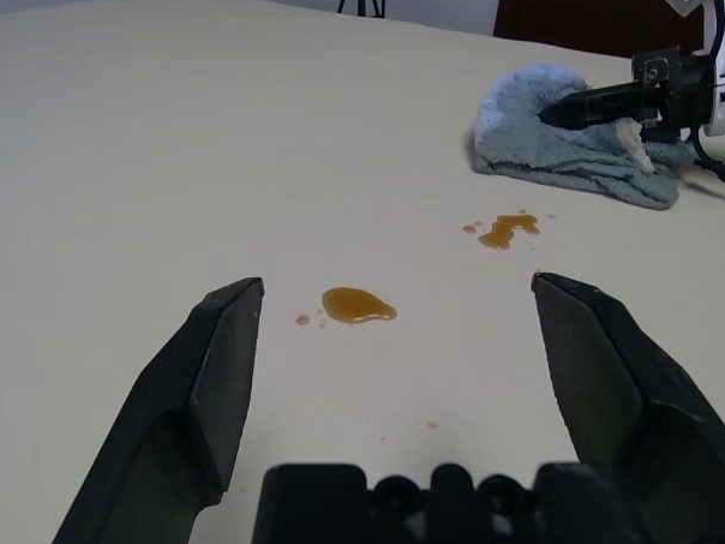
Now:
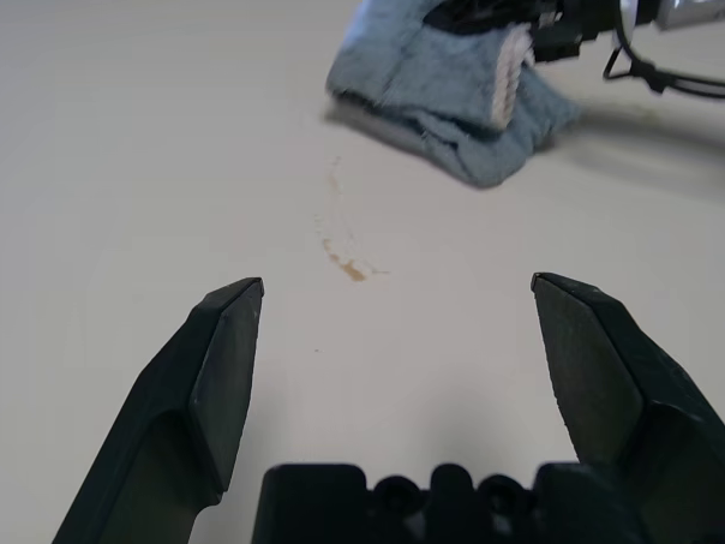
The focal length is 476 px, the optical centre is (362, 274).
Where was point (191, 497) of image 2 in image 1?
on the gripper
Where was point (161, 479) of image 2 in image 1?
on the gripper
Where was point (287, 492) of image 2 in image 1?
on the gripper
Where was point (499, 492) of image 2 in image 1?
on the gripper
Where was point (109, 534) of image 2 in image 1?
on the gripper
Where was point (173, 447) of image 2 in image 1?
on the gripper
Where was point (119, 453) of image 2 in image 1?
on the gripper
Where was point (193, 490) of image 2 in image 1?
on the gripper
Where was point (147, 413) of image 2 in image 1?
on the gripper
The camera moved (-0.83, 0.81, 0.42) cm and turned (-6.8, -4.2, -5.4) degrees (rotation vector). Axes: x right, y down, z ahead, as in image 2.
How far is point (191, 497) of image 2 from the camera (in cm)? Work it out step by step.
Match in image 1: it moves with the camera, so can't triangulate
Estimated depth ≈ 7.7 cm
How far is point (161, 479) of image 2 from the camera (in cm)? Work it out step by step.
Match in image 1: it moves with the camera, so can't triangulate
Estimated depth ≈ 6.8 cm
